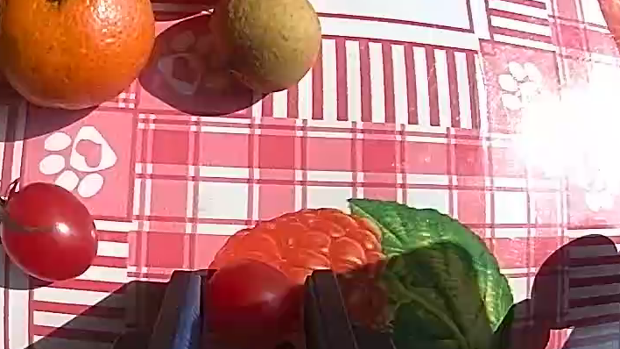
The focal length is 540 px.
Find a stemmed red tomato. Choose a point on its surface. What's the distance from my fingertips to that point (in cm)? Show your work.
Where the fingertips would meet: at (250, 286), depth ≈ 13.1 cm
Stemmed red tomato: at (48, 230), depth ≈ 11.5 cm
Forward = object depth - fingertip depth = 11.5 - 13.1 = -1.6 cm
Right of the fingertips ≈ -4.5 cm
Down from the fingertips ≈ -1.6 cm
Total distance = √(forward² + right² + down²) = √((-1.6)² + (-4.5)² + (-1.6)²) = 5.0 cm
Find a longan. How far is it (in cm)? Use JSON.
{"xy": [266, 33], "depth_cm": 12.2}
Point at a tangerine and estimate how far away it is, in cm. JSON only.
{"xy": [76, 27], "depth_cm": 11.0}
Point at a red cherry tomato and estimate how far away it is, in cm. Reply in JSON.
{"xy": [248, 300], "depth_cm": 12.3}
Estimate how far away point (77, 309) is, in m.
0.13
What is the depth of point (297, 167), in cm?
14.1
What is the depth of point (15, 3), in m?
0.11
